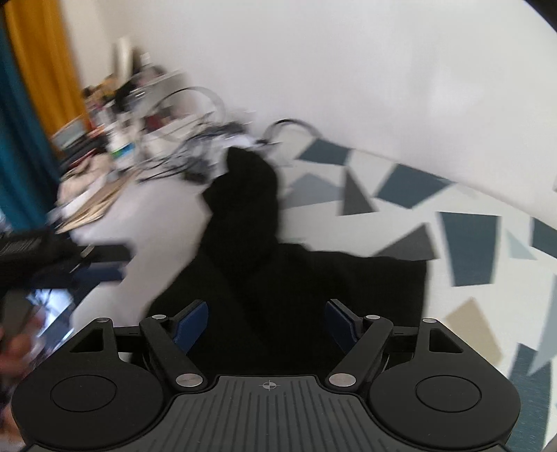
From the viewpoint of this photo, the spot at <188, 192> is 52 centimetres away.
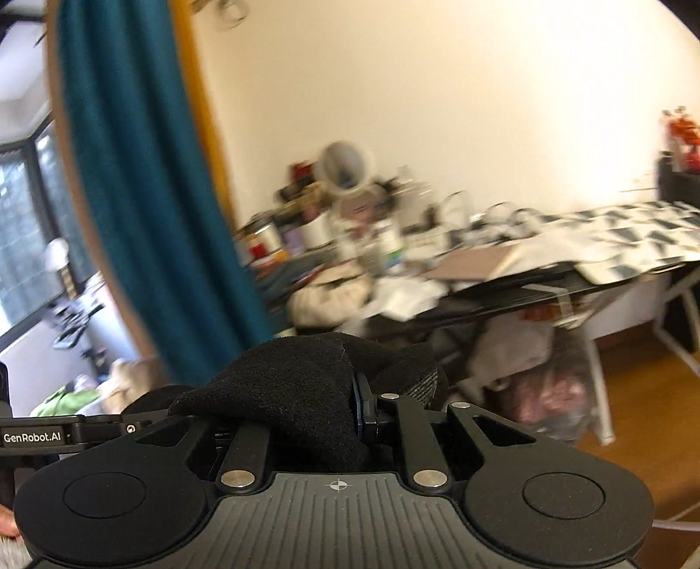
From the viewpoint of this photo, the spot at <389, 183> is 110 centimetres away.
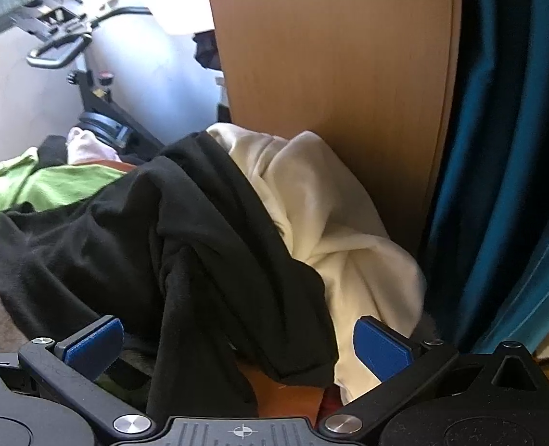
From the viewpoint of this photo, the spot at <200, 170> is 34 centimetres away.
